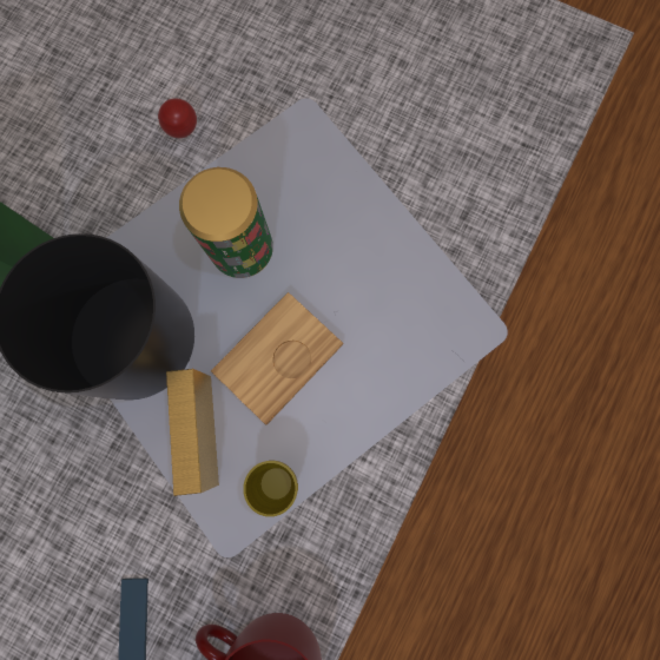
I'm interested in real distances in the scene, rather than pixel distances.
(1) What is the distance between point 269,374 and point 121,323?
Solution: 16 cm
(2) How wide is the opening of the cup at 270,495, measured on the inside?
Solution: 4 cm
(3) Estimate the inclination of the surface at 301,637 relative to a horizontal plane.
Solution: 88 degrees
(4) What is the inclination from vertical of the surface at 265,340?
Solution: 90 degrees
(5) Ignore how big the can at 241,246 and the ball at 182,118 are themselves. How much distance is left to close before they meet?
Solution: 10 cm
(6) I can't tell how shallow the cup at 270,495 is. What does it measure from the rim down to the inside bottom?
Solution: 5 cm
